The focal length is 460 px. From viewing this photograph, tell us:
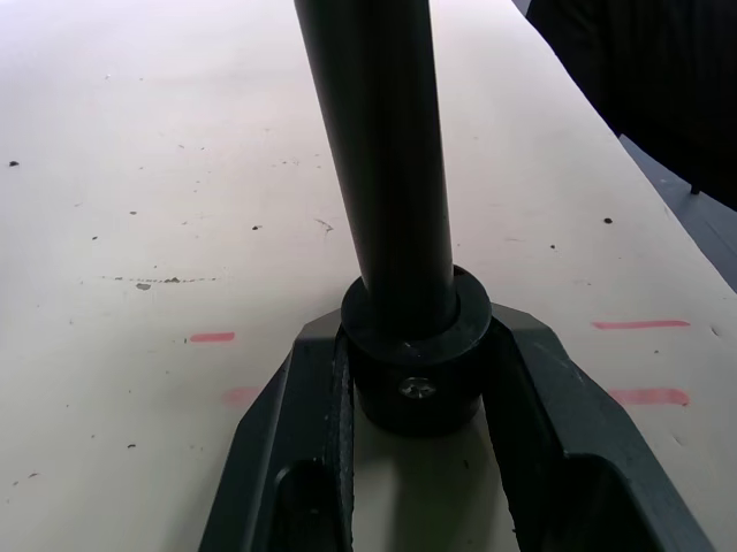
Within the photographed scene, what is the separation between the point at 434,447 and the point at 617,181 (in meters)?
0.120

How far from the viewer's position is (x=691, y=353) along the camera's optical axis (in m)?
0.106

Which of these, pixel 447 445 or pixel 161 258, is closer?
pixel 447 445

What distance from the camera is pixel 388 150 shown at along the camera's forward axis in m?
0.060

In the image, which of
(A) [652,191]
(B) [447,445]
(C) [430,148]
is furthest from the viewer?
(A) [652,191]

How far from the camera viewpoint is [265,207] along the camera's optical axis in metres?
0.148

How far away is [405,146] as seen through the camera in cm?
6.0

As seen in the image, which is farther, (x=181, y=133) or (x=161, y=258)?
(x=181, y=133)

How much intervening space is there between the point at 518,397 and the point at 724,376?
0.067 m

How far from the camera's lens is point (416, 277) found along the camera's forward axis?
0.072m

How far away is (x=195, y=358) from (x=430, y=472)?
60mm

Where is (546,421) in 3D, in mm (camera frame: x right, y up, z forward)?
(24, -20, 61)

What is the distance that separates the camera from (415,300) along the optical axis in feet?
0.243

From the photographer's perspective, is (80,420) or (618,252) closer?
(80,420)

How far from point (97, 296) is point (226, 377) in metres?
0.050

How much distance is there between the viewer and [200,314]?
0.118m

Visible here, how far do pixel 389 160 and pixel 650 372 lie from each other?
3.28 inches

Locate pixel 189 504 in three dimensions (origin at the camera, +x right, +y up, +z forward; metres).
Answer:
(-0.034, -0.044, 0.086)

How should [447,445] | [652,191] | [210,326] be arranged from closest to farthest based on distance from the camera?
[447,445]
[210,326]
[652,191]

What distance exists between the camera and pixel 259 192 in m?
0.154

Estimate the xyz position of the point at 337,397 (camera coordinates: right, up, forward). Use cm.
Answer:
(-0.4, -1.8, 6.6)

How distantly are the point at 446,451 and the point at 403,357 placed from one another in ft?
0.097

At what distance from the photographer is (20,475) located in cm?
9.1
